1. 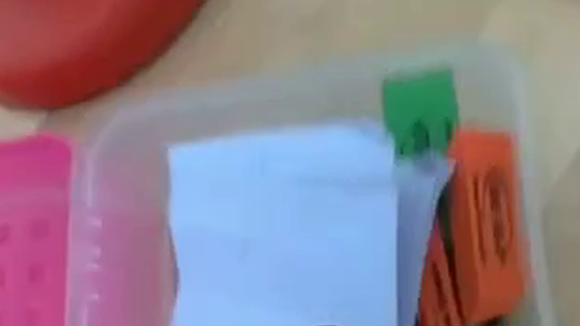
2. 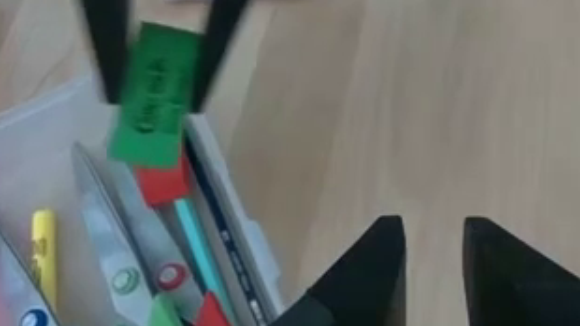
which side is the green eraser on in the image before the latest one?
right
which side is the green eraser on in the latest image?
left
